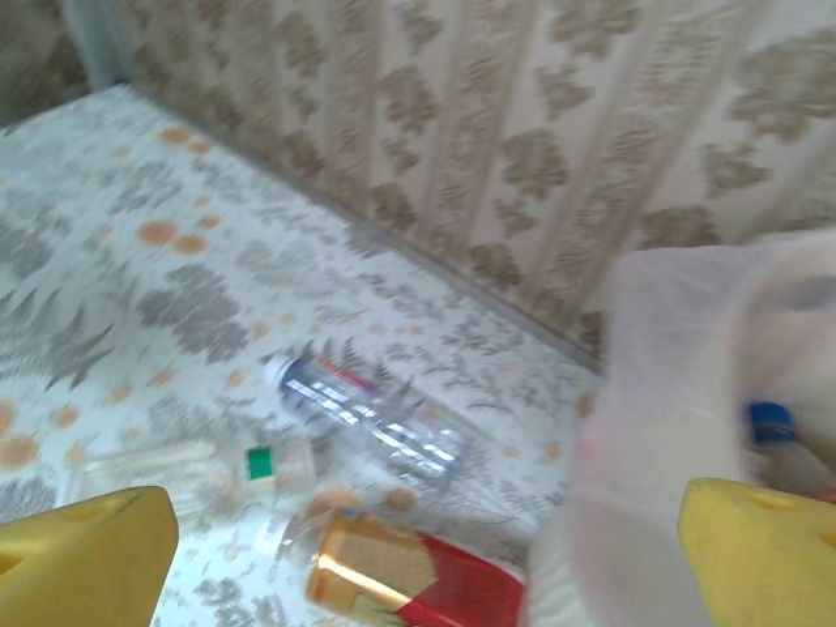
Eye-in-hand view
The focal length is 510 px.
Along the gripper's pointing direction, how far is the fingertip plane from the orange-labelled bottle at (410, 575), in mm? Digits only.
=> 155
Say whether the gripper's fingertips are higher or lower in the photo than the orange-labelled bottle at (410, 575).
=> higher
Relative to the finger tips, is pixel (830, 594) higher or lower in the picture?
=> lower
